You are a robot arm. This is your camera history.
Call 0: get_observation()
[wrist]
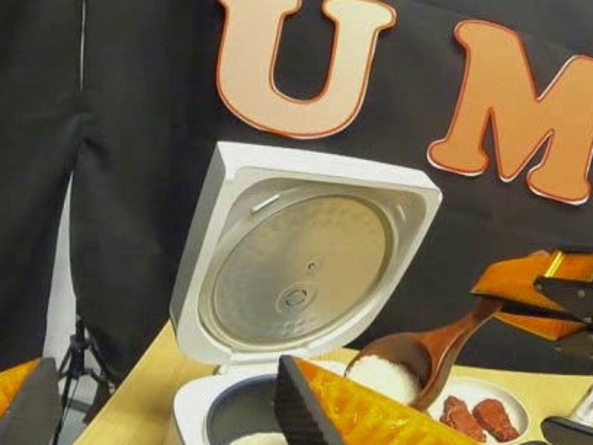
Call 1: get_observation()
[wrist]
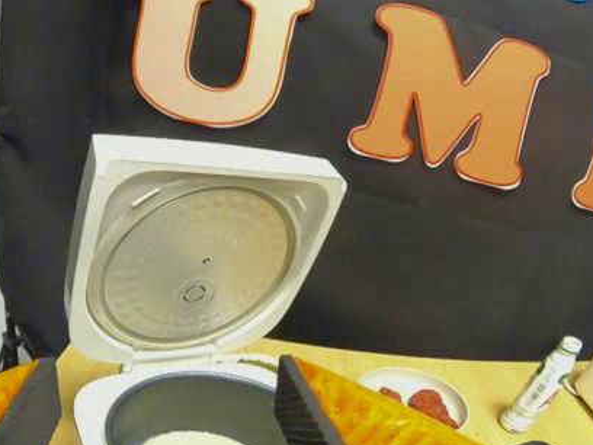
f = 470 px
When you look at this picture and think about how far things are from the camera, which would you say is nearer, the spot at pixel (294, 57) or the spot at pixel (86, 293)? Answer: The spot at pixel (86, 293), by the look of it.
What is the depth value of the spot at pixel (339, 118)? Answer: Approximately 31.1 inches.
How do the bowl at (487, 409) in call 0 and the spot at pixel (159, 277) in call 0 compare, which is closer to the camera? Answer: Looks like the bowl at (487, 409) in call 0.
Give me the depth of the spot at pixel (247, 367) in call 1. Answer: It's 19.8 inches away.
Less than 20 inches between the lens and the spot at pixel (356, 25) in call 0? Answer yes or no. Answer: no
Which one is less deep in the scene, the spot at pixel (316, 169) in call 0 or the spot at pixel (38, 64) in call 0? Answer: I'd say the spot at pixel (316, 169) in call 0.
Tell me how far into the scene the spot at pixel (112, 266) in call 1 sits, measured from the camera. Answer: Around 14.1 inches.
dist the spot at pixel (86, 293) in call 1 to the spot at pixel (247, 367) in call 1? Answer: Just about 8.8 inches.
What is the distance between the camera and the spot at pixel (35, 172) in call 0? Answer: About 29.6 inches from the camera.
